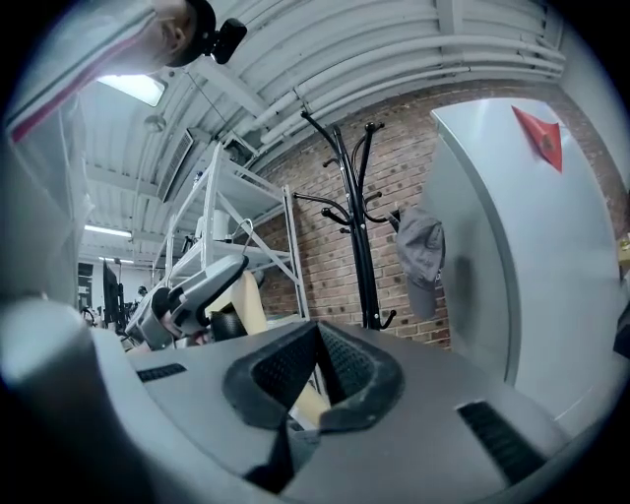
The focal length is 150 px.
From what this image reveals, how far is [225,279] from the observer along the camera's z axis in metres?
0.148

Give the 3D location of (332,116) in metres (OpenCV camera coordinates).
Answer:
(0.147, -1.213, 1.084)

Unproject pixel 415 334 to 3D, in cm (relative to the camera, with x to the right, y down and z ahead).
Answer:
(56.1, 47.2, 68.2)

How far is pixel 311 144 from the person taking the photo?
1.193 metres

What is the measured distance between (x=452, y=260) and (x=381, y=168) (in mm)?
722

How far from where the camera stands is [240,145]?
1387mm

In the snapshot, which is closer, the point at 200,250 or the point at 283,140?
the point at 200,250

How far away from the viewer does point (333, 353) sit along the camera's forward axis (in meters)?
0.086

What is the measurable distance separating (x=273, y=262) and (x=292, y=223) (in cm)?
32.8

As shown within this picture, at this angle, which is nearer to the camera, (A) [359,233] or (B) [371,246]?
(A) [359,233]

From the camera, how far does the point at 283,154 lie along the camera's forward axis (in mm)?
1357

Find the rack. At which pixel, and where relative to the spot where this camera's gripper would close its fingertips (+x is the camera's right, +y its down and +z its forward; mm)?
(356, 225), offset (122, -121, 301)

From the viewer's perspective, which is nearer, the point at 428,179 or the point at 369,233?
the point at 428,179

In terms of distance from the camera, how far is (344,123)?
1.048 m

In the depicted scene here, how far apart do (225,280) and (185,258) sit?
77.3 cm

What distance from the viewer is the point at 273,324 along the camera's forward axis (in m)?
0.755

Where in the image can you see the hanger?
[304, 398]

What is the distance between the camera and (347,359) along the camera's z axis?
0.073 metres

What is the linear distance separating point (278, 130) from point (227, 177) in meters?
0.711
